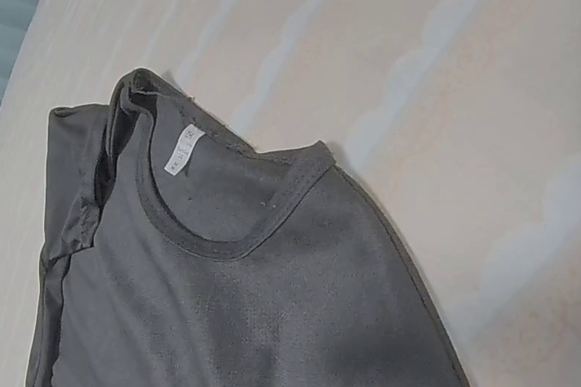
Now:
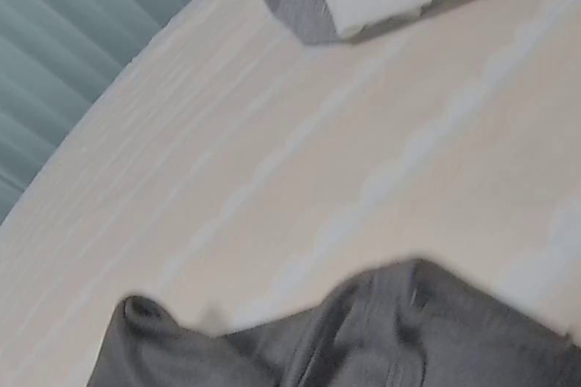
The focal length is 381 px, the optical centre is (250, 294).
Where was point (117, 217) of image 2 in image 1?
hidden
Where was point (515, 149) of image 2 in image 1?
[177, 36]
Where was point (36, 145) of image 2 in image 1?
out of view
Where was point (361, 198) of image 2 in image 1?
hidden
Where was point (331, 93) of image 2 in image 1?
[129, 18]
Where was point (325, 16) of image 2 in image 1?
out of view
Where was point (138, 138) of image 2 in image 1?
[55, 65]
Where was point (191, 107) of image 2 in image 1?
[78, 35]
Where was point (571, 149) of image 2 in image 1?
[194, 28]
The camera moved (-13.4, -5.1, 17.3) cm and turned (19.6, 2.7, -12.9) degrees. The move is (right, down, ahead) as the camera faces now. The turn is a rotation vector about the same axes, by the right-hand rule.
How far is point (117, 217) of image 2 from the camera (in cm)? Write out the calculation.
Match in image 1: hidden, so can't triangulate
Depth by eye ≈ 34.2 cm
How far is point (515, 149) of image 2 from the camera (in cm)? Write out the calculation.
Match in image 1: (177, 36)
Lens distortion: too large to triangulate
Depth by eye ≈ 12.2 cm
